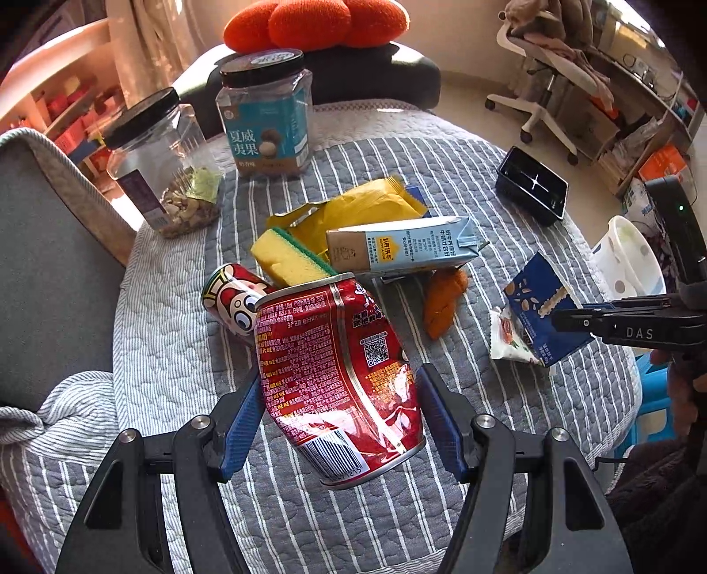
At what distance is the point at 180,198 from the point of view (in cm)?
24.4

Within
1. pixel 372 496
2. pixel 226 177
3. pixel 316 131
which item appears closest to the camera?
pixel 372 496

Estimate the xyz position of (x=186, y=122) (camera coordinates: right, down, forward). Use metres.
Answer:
(-0.162, -0.178, 0.199)

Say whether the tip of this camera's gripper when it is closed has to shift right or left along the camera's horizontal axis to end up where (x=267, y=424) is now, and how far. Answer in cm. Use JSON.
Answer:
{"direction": "left", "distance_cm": 6.3}

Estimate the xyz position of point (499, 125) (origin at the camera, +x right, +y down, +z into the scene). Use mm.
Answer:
(733, -815, 947)

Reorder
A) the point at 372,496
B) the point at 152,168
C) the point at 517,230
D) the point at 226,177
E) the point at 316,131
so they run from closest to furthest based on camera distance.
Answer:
the point at 372,496
the point at 152,168
the point at 517,230
the point at 226,177
the point at 316,131

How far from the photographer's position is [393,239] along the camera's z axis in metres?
0.194

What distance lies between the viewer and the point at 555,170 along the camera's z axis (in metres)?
0.829

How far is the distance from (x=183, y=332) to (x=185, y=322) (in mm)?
10

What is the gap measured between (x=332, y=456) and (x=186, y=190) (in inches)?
11.28

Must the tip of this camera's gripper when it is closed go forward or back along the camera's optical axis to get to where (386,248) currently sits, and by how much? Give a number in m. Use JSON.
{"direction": "forward", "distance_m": 0.064}

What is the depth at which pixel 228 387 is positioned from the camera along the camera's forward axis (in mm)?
208

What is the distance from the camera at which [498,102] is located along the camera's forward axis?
0.984m

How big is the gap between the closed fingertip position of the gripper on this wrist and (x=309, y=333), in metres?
0.035

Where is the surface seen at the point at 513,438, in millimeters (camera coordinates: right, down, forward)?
(49, 42, 60)

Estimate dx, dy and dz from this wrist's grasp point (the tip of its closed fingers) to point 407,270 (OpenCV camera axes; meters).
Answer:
(0.047, -0.055, 0.073)

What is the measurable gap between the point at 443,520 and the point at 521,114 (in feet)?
5.816

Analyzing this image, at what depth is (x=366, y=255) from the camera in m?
0.195

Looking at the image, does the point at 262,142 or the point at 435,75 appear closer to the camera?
the point at 262,142

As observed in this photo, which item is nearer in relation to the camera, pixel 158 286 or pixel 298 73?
pixel 298 73

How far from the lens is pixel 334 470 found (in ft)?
0.286

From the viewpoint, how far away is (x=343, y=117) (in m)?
0.380

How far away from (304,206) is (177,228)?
159mm

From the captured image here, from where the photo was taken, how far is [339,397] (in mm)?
101

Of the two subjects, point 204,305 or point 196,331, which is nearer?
point 204,305

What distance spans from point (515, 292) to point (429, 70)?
0.464 metres

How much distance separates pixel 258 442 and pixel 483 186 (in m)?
0.401
